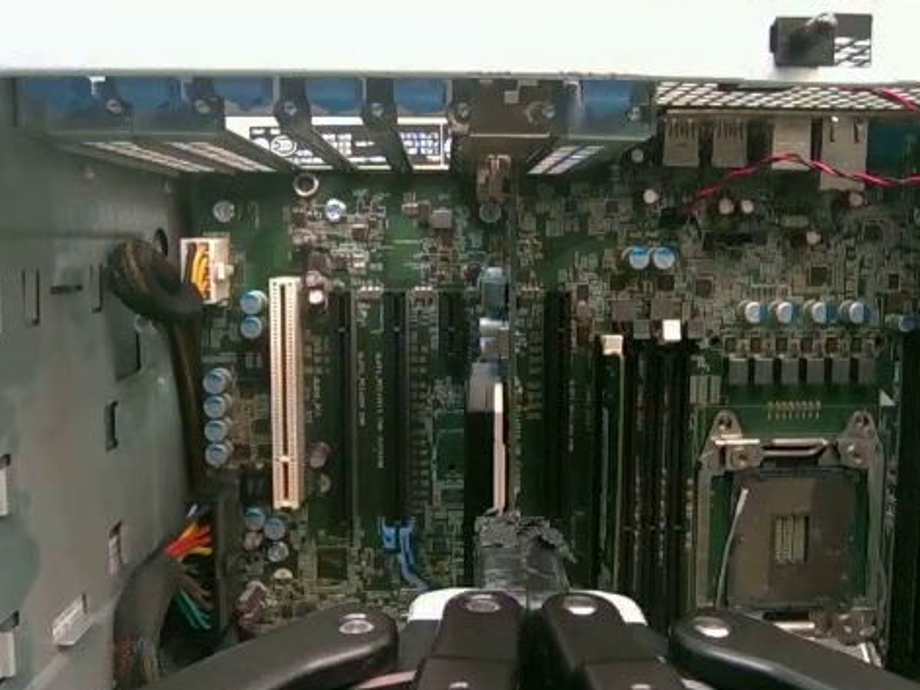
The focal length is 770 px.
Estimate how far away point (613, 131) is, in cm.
18.4
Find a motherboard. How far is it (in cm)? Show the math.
Location: (607, 351)
Edge pixels: (203, 369), (901, 380)
Size in pixels = √((901 − 203)² + (380 − 369)²) = 698 px
Real size ≈ 27.4 cm
Depth = focal length × real size ÷ size in pixels = 770 × 27.4 ÷ 698 = 30.2 cm
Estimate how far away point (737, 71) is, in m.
0.144
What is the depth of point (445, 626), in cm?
10.4
